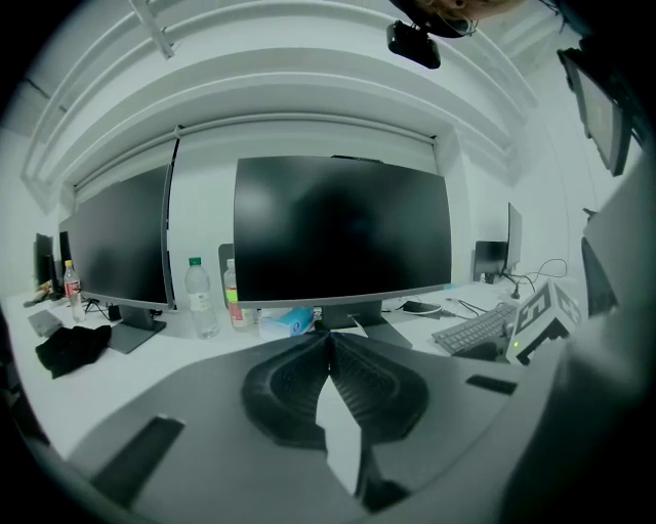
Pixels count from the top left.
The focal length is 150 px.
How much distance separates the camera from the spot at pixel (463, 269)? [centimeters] 76.2cm.
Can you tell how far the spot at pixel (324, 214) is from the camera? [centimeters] 29.8cm.
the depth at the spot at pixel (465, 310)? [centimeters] 43.2cm.
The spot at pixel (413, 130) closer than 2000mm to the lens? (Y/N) Y.
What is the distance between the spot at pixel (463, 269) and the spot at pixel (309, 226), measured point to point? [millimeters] 987mm.
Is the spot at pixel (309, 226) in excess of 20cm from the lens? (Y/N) Y.
